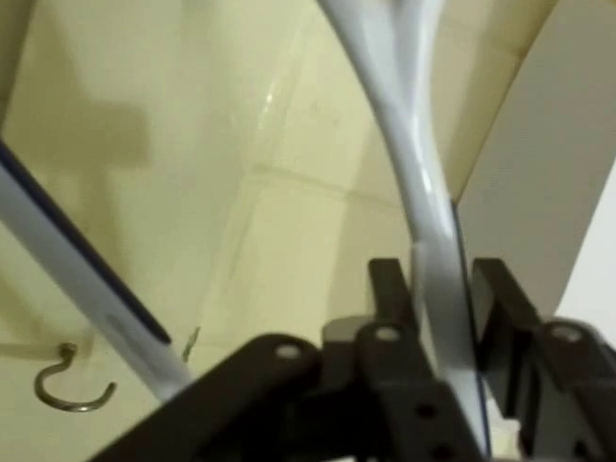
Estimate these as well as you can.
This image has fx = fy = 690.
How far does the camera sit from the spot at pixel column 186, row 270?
10.7 in
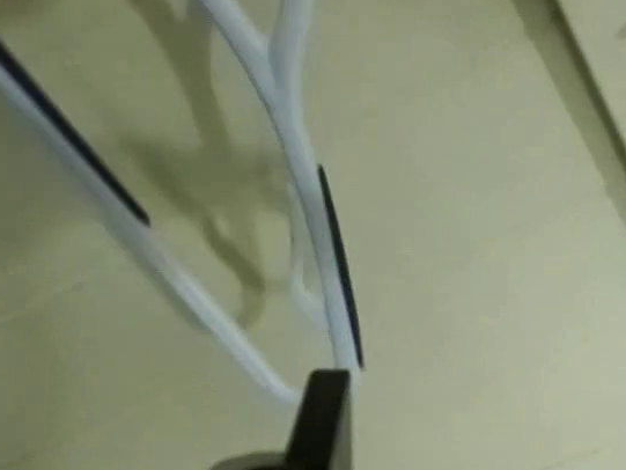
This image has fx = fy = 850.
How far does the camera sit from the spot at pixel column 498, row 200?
14.4 in
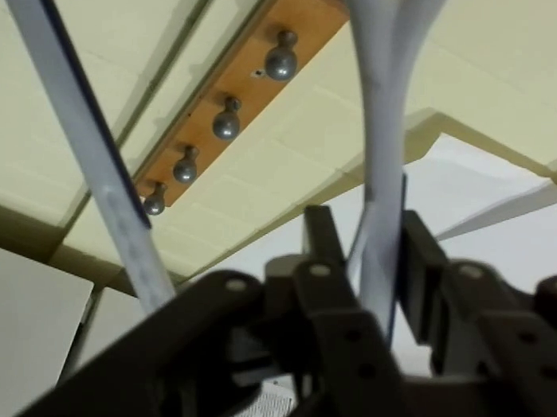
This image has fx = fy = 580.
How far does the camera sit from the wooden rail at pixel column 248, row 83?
14.8 in
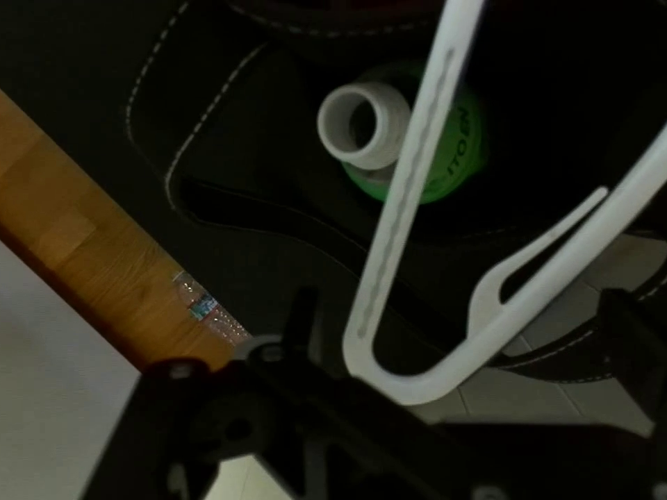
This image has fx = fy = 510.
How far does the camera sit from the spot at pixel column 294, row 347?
4.8 in
